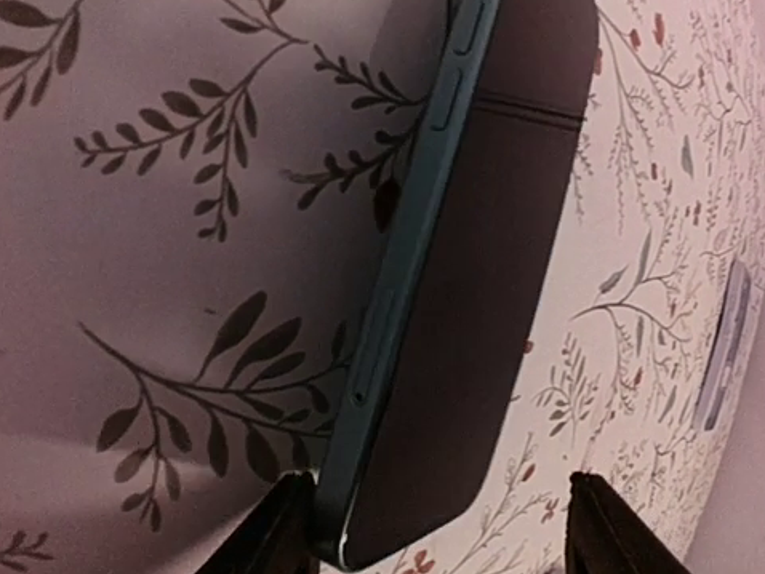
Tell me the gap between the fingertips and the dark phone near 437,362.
27 mm

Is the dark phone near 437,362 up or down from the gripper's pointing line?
up

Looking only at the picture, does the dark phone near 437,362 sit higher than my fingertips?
yes

